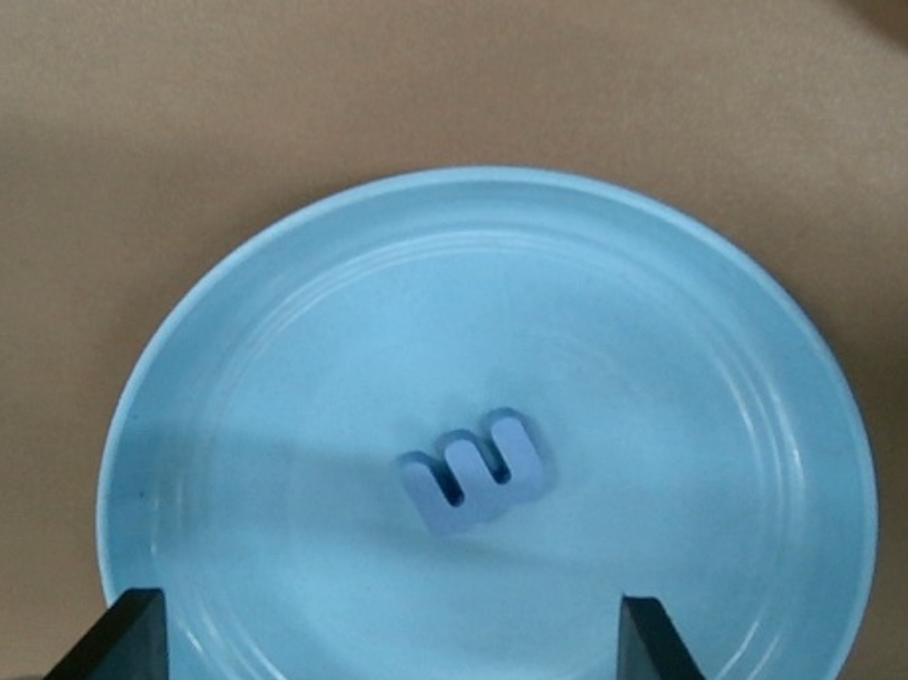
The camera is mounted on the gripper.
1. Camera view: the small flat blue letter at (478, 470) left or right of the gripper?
right
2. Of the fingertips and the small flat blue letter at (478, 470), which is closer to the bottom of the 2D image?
the fingertips
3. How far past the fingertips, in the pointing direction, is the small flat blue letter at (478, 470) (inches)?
1.6 in
